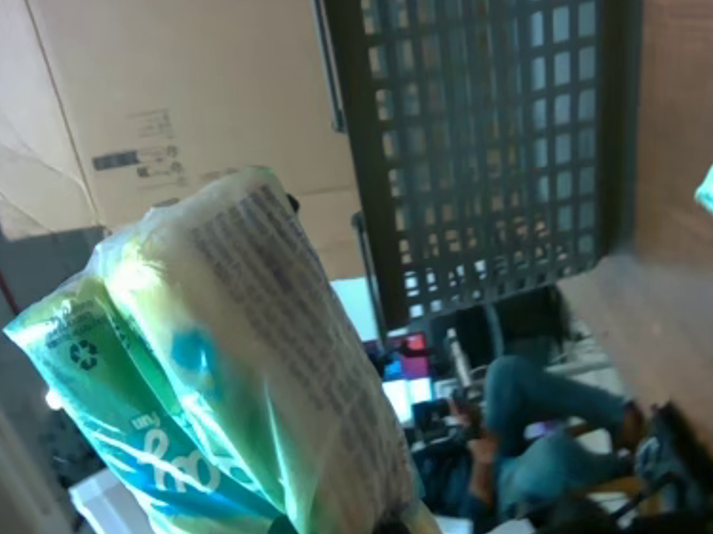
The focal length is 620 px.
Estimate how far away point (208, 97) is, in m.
0.882
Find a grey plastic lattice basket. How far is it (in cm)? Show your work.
Pixel: (476, 90)
Edge pixels: (355, 156), (614, 116)
Size in pixels = √((614 − 355)² + (156 − 116)²) = 262 px
Actual size ≈ 24.9 cm
Depth = focal length × actual size ÷ size in pixels = 620 × 24.9 ÷ 262 = 58.9 cm
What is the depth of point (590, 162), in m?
0.598
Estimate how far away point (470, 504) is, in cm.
199.6
